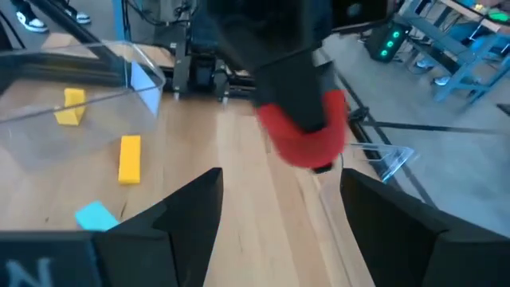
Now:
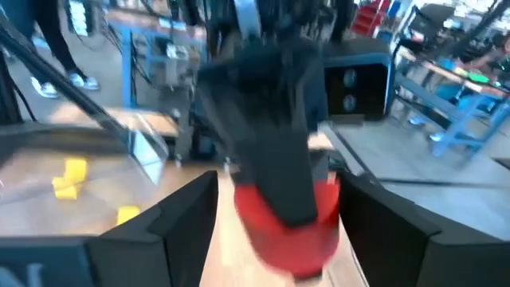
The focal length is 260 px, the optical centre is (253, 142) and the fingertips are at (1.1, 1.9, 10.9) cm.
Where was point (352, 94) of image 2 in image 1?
[358, 3]
